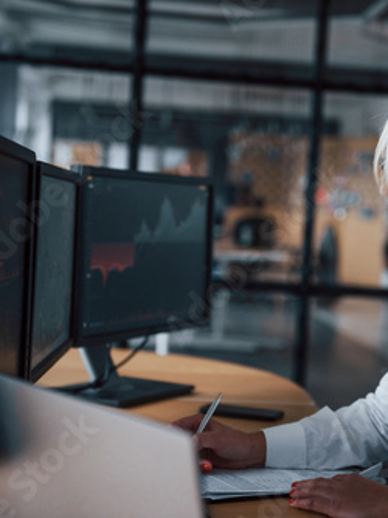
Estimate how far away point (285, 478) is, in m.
1.177
